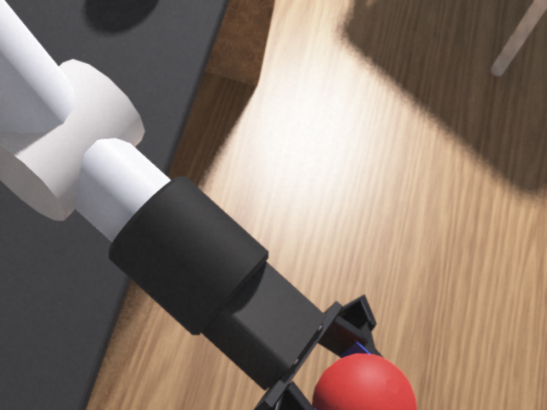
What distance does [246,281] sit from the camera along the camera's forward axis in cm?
46.4

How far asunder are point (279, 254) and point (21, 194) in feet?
3.176

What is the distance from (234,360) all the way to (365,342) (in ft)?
0.295

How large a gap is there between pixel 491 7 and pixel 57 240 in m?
1.410

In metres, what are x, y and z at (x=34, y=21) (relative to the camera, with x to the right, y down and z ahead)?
(-0.219, -0.168, 0.723)

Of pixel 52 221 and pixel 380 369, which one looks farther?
pixel 52 221

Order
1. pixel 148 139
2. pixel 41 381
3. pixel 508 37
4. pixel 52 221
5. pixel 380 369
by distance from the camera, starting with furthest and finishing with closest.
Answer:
pixel 508 37
pixel 148 139
pixel 52 221
pixel 41 381
pixel 380 369

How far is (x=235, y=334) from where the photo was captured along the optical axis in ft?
1.530

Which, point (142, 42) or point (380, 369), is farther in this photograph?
point (142, 42)

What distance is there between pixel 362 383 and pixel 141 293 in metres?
0.967

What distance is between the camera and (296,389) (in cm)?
45.7

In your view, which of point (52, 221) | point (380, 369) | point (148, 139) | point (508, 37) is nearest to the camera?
point (380, 369)

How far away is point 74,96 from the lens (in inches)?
18.69

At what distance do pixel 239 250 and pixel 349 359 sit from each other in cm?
9.5

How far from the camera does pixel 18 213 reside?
640mm

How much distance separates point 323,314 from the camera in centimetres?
50.0

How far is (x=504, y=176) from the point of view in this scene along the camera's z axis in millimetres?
1591

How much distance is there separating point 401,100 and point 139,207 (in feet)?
4.062

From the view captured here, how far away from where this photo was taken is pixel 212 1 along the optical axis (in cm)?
76.0

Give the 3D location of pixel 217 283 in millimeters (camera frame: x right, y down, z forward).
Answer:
(-33, 45, 459)

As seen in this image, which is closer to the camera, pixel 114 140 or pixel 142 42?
pixel 114 140

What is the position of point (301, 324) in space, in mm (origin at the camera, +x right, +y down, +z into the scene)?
(17, 73, 486)

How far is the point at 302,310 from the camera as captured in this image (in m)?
0.493
